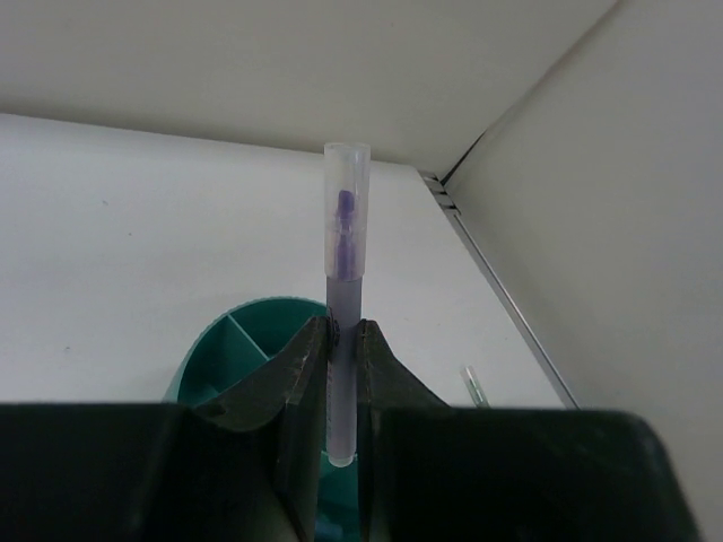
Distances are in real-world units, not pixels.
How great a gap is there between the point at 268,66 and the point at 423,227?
27.2cm

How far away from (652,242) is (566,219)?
0.111m

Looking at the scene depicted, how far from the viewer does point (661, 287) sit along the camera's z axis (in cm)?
54.7

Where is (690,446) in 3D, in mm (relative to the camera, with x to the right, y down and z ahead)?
(414, 209, 541)

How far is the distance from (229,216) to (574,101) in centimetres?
49.0

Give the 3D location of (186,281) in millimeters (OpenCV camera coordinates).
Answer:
(-136, 3, 351)

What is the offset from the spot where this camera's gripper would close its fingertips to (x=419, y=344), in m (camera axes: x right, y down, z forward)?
(0.070, 0.052, 0.304)

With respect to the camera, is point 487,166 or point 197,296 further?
point 487,166

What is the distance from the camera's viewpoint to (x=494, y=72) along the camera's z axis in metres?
0.569

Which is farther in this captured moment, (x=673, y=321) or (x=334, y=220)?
(x=673, y=321)

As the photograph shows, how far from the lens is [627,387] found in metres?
0.586

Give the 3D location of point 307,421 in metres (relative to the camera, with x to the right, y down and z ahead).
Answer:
(-0.011, 0.031, 0.094)

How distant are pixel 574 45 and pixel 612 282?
32.4 centimetres

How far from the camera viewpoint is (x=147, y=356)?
0.988ft

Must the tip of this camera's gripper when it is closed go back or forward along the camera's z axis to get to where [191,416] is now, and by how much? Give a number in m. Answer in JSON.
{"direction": "back", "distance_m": 0.109}

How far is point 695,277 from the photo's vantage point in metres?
0.521

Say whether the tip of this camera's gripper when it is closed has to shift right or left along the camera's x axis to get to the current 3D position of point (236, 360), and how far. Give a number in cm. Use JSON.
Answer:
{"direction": "left", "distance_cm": 6.3}

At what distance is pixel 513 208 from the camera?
67.7cm

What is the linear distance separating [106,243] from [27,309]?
7.5cm

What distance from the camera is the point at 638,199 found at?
1.819 feet

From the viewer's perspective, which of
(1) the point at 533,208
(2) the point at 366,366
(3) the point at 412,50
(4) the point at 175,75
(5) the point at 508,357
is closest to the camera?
(2) the point at 366,366

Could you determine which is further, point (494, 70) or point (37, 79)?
point (494, 70)

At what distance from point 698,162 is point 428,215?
31.9 cm

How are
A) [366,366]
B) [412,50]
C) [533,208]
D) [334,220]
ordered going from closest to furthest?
1. [366,366]
2. [334,220]
3. [412,50]
4. [533,208]

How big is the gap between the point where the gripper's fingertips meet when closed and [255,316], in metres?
0.127

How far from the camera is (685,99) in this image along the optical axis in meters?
0.511

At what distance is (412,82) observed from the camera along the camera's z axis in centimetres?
52.3
